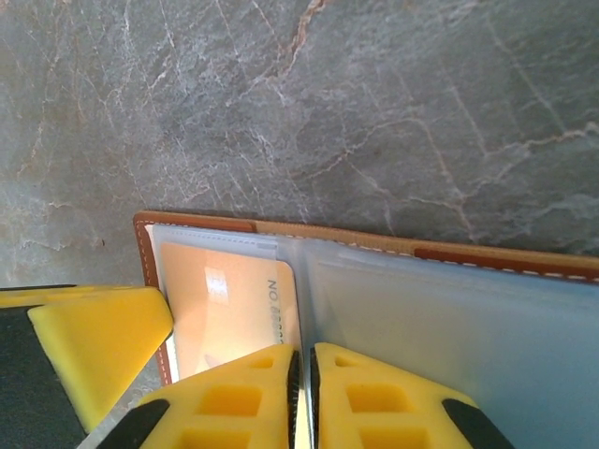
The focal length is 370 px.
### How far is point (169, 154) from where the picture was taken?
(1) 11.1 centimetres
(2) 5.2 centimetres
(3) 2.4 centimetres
(1)

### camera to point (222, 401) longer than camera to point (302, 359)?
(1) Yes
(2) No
(2)

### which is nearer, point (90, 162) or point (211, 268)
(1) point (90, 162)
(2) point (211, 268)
(2)

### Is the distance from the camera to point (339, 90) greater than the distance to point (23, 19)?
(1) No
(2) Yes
(1)

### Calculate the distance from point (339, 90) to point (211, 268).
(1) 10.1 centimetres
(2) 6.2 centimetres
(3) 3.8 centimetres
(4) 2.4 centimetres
(2)

